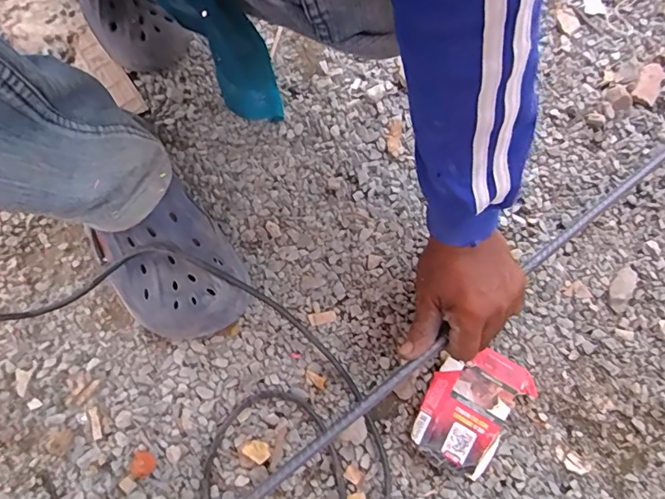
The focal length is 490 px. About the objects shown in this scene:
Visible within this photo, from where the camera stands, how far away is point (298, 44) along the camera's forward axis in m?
0.560

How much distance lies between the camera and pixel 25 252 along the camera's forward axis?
1.707 ft

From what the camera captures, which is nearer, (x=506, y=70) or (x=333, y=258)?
(x=506, y=70)

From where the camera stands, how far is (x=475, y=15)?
0.239 m

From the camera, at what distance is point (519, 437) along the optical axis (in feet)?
1.442

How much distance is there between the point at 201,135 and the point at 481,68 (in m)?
0.358

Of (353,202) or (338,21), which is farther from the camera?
(353,202)

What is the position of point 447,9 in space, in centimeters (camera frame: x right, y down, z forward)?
(5.8, -12.0, 24.3)

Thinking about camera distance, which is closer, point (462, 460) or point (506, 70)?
point (506, 70)

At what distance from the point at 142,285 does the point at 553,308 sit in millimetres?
390

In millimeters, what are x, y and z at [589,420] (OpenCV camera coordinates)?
(242, 161, 441)

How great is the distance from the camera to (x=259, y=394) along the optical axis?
0.465 meters

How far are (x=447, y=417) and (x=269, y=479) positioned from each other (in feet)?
0.547

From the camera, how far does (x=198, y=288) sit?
0.444 m

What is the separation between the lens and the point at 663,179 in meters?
0.494

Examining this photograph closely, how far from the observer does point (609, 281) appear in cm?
46.7

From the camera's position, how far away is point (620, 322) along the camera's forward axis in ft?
1.506

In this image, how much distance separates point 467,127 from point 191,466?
0.379 metres

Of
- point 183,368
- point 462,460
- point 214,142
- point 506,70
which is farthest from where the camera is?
point 214,142

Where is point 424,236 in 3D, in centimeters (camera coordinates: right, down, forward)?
(9.4, -1.3, 49.1)

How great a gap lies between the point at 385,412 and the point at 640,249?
0.308 metres

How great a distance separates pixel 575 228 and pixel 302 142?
300mm

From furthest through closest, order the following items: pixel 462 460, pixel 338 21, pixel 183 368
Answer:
pixel 183 368
pixel 462 460
pixel 338 21
